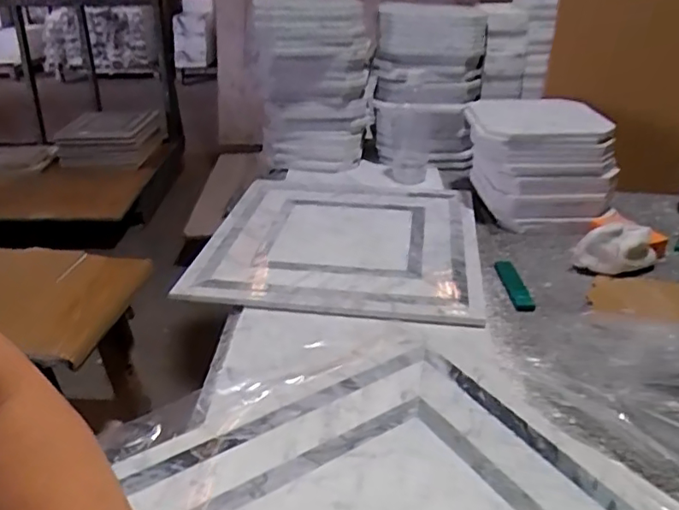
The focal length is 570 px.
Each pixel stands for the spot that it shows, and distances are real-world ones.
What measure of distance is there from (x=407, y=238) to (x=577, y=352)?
30.1 cm

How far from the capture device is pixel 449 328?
0.69 m

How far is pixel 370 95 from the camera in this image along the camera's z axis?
1.22 m

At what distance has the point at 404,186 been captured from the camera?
1077 millimetres

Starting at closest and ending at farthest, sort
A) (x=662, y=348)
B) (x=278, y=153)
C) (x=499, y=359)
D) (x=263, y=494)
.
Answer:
(x=263, y=494), (x=662, y=348), (x=499, y=359), (x=278, y=153)

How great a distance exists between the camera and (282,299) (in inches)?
28.55

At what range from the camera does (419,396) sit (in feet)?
1.86

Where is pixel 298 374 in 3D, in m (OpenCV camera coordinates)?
(-0.043, 0.128, 0.608)

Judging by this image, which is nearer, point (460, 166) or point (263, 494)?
point (263, 494)

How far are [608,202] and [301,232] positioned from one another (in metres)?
0.50

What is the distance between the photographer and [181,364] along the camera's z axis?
220.1 cm

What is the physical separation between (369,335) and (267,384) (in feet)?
0.46

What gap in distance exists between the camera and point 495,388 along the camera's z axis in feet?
1.91

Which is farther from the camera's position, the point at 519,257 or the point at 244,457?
the point at 519,257

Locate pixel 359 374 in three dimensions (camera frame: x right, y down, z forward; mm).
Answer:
(21, 127, 605)

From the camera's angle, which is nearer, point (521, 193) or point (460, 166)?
point (521, 193)

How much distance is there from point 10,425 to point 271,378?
33.0 cm

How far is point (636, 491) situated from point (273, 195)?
0.71 m

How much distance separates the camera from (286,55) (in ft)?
3.52

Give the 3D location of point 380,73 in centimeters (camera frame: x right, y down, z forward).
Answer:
(8.5, -37.8, 118.2)

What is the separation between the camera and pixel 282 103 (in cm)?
115.2

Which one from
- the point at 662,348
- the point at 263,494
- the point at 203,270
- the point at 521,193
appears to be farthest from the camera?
the point at 521,193

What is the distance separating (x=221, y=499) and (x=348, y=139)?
82.9 cm
